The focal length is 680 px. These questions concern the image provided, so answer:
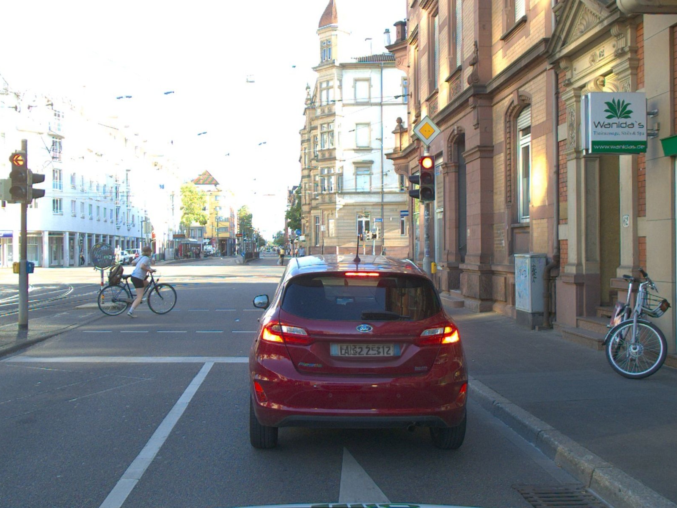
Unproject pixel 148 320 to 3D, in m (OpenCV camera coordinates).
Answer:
(-4.10, 1.36, 14.68)

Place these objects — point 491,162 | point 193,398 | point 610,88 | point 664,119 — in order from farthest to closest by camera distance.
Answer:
point 491,162, point 610,88, point 664,119, point 193,398

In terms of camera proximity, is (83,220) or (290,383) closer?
(290,383)

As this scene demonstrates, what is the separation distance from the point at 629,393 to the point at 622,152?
299 cm

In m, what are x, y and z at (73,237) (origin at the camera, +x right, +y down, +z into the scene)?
(-27.71, -1.68, 71.08)

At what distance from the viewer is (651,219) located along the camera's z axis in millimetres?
8688

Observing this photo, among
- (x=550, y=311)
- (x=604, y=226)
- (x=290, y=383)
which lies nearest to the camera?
(x=290, y=383)

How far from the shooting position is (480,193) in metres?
15.4

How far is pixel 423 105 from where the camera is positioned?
2118 cm

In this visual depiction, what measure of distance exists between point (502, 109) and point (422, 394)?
11061 mm

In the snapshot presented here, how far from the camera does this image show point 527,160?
14454mm

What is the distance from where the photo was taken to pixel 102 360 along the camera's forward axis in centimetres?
936

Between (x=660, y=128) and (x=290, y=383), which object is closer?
(x=290, y=383)

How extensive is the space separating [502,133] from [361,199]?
4880 centimetres

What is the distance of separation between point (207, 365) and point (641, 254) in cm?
598

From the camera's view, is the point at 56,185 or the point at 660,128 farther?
the point at 56,185

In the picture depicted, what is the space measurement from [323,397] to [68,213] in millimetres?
70260

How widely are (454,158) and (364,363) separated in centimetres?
1390

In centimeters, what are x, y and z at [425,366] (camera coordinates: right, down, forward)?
(62, 77, 490)

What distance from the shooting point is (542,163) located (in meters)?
12.5

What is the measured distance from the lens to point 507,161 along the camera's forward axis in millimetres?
14485

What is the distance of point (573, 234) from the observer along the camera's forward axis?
36.6ft

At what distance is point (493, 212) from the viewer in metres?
15.3
